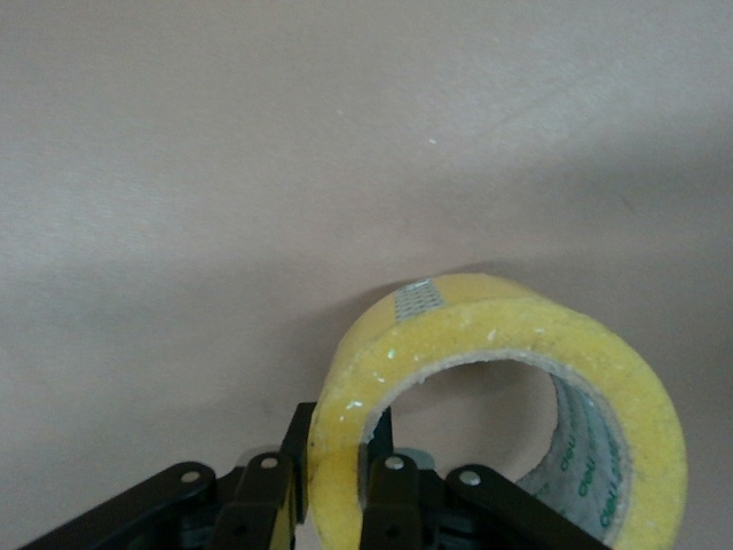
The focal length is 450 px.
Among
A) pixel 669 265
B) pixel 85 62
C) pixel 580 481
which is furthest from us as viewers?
pixel 669 265

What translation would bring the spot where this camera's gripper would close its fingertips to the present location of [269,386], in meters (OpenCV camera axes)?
(-0.035, -0.014, 0.037)

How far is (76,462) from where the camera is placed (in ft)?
0.668

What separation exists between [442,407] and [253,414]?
8.7cm

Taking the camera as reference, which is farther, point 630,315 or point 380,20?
point 630,315

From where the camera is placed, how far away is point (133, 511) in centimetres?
9.7

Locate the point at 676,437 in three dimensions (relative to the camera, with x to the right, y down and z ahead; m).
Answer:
(0.086, 0.044, 0.124)

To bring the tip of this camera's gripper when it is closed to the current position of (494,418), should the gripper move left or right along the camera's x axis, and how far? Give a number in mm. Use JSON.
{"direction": "right", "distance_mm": 67}

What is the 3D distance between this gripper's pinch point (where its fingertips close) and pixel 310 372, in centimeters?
4.5

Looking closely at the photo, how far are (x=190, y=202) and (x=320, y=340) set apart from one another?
0.081m

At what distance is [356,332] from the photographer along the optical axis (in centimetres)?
16.1

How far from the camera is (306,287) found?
0.640 ft

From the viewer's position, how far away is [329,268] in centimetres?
19.4

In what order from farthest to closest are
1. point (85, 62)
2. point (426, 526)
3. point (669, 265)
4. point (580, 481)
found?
point (669, 265) → point (85, 62) → point (580, 481) → point (426, 526)

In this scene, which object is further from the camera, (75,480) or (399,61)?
(75,480)

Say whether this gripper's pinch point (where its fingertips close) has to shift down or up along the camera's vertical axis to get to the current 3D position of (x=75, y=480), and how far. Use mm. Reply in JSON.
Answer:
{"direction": "down", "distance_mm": 31}

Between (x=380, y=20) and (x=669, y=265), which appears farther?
(x=669, y=265)

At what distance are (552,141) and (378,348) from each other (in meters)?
0.127

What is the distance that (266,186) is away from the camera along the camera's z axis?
188 mm

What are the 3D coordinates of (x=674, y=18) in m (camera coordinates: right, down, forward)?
(0.127, -0.109, 0.184)

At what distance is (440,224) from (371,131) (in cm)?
4.9

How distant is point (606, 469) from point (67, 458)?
0.225m

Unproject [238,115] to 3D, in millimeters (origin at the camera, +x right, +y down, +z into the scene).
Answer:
(-54, -68, 183)

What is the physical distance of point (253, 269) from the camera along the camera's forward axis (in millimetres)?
193

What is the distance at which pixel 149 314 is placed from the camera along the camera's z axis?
19.4cm

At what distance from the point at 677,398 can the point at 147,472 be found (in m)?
0.253

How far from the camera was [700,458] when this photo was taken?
21.5cm
